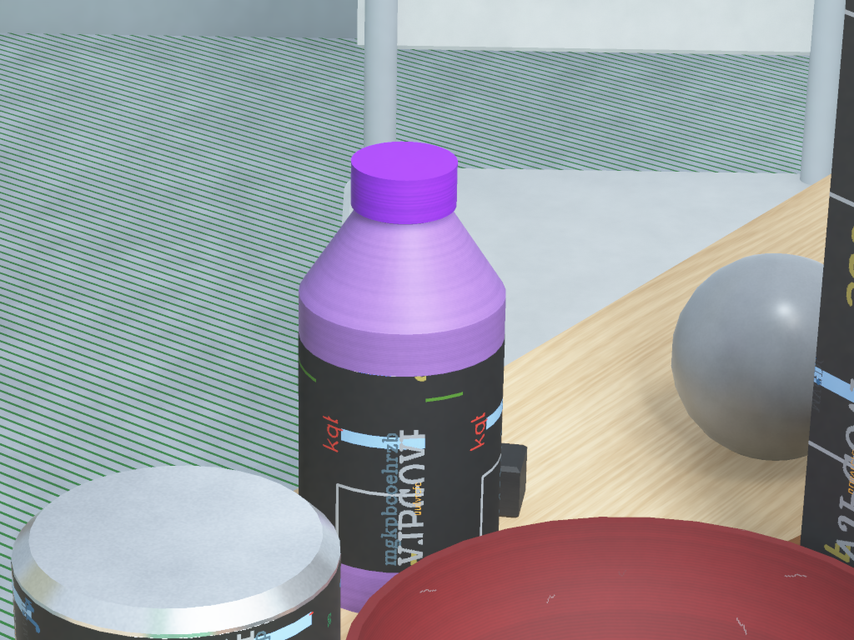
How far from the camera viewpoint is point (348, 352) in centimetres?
77.9

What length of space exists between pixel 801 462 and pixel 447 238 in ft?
0.598

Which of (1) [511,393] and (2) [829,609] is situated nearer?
(2) [829,609]

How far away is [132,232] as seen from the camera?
3.471 metres

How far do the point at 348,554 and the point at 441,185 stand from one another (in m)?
0.113

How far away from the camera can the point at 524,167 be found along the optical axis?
3694mm

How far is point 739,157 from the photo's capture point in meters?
3.738

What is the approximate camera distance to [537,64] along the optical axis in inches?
159.96

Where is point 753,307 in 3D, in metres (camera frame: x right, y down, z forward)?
(0.102, -0.004, 0.870)

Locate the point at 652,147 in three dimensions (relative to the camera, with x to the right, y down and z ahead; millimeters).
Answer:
(305, -234, 3769)

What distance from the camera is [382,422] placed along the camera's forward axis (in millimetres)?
784

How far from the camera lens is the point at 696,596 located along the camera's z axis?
2.539 ft

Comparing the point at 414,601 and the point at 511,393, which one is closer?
the point at 414,601

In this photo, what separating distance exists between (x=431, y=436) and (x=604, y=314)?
230 millimetres

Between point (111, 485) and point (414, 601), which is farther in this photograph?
point (414, 601)

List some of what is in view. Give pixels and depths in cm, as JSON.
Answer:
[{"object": "ball", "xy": [751, 354], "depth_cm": 86.7}]

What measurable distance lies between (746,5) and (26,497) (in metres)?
0.943

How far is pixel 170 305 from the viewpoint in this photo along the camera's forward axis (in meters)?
3.274
